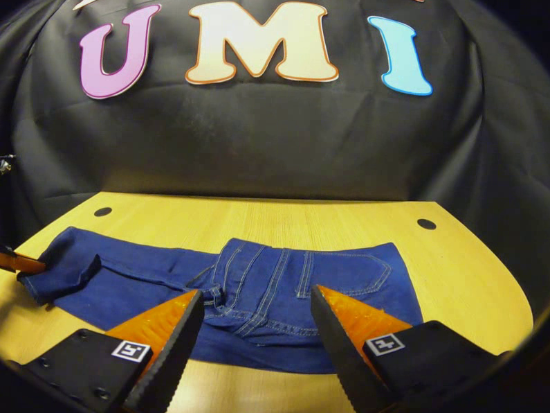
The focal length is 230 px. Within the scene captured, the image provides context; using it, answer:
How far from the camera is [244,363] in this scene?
0.19 metres

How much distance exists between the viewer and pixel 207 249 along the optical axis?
1.335 feet

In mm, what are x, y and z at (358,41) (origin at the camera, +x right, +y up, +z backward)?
(231, 474, -385)

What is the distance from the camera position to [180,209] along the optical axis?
545 millimetres

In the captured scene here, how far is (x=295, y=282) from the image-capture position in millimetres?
285

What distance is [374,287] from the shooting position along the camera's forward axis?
245 millimetres

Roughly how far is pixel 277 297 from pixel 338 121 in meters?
0.46

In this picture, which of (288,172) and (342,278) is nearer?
(342,278)

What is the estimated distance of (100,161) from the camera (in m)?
0.51

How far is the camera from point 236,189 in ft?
1.95

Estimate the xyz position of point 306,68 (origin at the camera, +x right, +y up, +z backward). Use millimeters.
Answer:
(83, 368, -426)

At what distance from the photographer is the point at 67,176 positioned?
1.698 feet

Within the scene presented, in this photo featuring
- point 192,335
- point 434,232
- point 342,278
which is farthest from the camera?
point 434,232

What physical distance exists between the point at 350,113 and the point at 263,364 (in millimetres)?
580

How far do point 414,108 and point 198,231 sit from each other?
2.176ft

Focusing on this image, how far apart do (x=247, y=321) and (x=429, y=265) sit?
35.6cm

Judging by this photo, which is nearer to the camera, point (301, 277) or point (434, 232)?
point (301, 277)

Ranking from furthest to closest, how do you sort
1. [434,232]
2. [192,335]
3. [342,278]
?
[434,232], [342,278], [192,335]

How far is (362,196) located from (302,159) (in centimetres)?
21.6

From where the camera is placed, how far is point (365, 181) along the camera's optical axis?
0.58 metres

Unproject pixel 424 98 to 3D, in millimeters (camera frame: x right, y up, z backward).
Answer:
(431, 330, -443)

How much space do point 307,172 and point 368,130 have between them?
0.21 m

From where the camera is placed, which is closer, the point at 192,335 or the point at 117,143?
the point at 192,335
